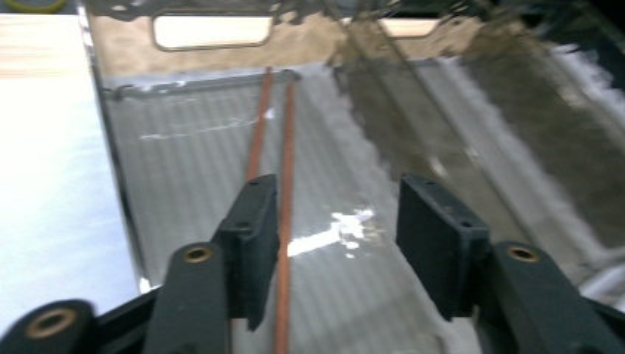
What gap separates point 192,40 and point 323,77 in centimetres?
10.2

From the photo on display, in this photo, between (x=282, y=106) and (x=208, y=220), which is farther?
(x=282, y=106)

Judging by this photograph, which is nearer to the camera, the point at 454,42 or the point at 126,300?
the point at 126,300

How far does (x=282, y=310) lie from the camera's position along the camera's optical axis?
0.18 meters

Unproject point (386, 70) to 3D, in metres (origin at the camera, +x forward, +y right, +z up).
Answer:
(0.238, 0.056, 0.080)

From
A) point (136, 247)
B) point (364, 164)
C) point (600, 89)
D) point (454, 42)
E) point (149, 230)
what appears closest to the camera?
point (136, 247)

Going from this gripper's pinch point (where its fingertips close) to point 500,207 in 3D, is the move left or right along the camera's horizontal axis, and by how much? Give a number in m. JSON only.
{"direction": "right", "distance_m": 0.097}

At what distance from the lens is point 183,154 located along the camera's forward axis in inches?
8.70

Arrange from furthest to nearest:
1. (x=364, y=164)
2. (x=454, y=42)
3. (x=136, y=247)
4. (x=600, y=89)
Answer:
(x=600, y=89) > (x=454, y=42) > (x=364, y=164) > (x=136, y=247)

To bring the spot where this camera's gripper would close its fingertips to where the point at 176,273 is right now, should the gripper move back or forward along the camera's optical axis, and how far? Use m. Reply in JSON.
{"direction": "back", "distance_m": 0.053}

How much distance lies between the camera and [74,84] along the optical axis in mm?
224

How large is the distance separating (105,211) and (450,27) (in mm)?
357

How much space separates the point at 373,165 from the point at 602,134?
19.1 cm

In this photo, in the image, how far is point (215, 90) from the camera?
259mm

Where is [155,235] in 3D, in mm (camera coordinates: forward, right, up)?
(189, -93, -34)

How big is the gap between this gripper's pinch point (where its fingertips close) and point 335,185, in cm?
13.1

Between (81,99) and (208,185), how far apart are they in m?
0.11

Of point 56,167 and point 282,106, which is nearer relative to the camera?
point 56,167

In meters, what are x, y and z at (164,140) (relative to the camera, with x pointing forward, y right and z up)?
(0.222, -0.103, 0.025)

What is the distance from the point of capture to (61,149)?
0.20 meters

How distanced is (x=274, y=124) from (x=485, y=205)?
161 mm

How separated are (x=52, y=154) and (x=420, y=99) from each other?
0.781 feet

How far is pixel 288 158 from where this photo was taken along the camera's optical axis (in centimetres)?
24.3

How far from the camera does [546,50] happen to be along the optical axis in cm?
29.9

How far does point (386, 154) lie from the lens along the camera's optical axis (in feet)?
0.70

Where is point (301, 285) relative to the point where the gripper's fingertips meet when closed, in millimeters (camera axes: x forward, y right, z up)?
(85, -16, -60)

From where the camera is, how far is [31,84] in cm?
21.5
